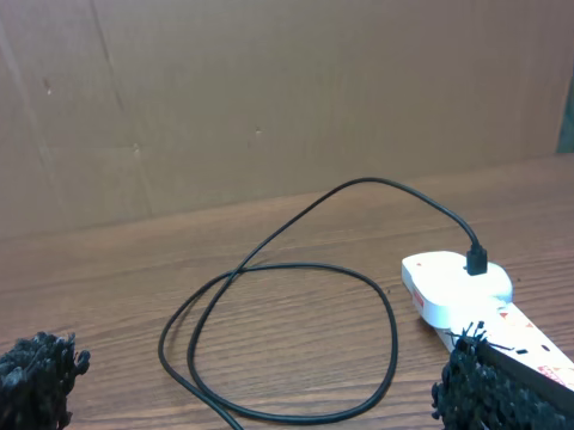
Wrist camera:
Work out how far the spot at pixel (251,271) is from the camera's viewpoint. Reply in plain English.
The spot at pixel (251,271) appears at a camera distance of 18.7 in.
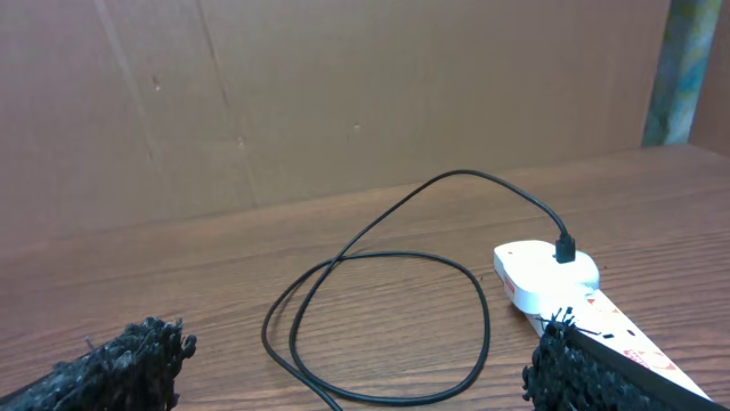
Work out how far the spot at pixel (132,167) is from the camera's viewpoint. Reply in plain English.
The spot at pixel (132,167) appears at a camera distance of 24.4 in.
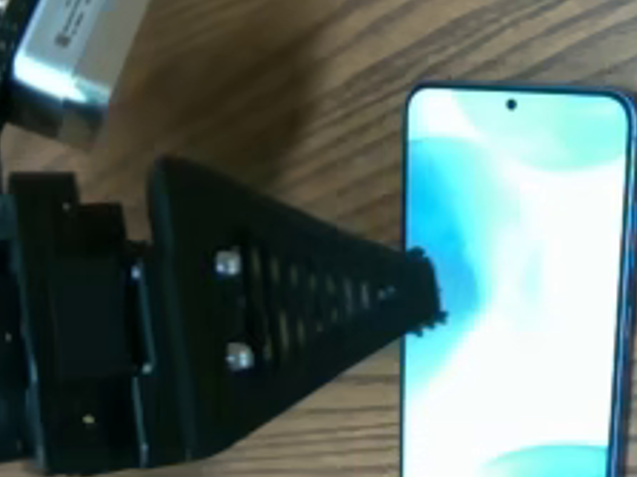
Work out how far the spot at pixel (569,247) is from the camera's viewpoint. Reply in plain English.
The spot at pixel (569,247) appears at a camera distance of 10.1 in.
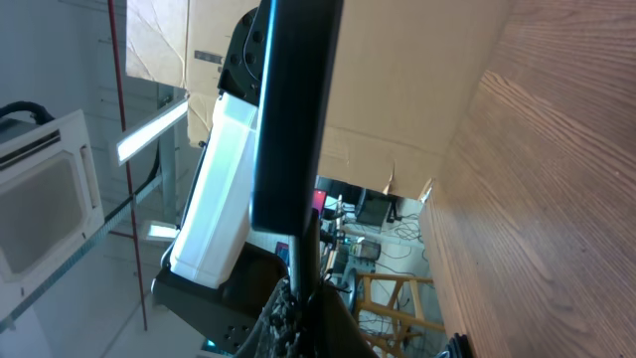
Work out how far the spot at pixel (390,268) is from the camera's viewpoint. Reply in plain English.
The spot at pixel (390,268) appears at a camera distance of 141.6 in.
